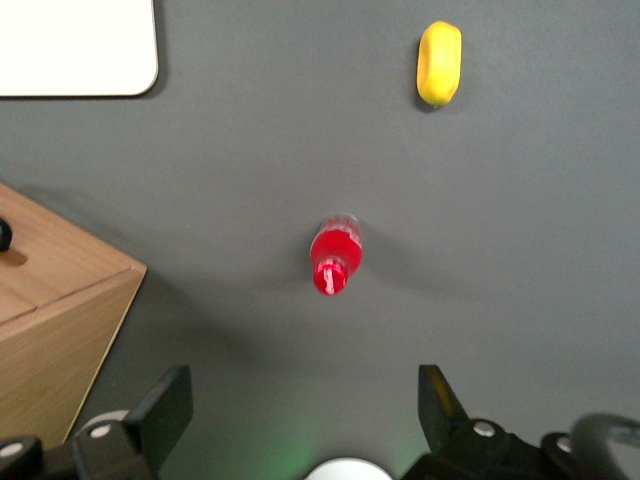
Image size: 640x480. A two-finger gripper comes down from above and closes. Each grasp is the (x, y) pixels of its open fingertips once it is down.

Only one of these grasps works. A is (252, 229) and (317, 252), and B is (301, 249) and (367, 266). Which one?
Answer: B

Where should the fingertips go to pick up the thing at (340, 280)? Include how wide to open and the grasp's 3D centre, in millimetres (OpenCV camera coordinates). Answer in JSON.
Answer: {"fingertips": [[302, 260], [361, 265]], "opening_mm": 52, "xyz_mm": [6, 20, 337]}

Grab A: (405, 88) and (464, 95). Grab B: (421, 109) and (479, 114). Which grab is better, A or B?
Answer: A

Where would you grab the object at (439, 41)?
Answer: [[410, 67], [464, 68]]

